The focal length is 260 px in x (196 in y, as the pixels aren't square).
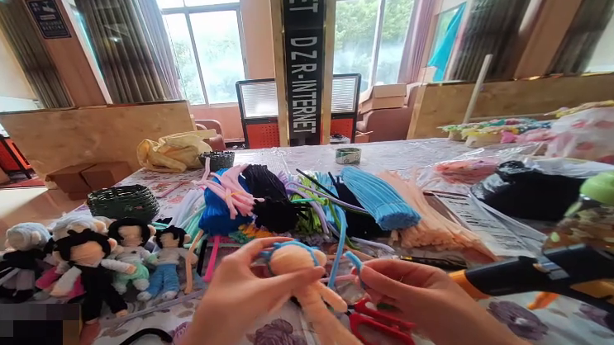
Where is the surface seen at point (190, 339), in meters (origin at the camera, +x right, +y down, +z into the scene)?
(-0.074, 0.142, 0.139)

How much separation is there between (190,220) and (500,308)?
0.461 metres

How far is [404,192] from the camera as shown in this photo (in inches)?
21.32

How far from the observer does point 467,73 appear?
101.93 inches

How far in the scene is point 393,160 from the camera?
97.2 cm

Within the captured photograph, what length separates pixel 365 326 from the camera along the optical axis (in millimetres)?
254

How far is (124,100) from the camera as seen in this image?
247.5cm

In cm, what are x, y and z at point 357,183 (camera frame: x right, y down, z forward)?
(10.2, 3.4, 56.7)

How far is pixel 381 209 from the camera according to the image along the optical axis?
425 millimetres

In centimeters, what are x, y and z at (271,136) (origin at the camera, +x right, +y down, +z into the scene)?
(-40.3, -50.6, 298.6)

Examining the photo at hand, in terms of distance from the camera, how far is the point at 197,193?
23.24 inches

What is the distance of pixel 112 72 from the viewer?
230.5 cm

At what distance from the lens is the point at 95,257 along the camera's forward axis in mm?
267

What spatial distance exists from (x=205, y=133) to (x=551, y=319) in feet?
3.384

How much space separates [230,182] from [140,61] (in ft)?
8.665
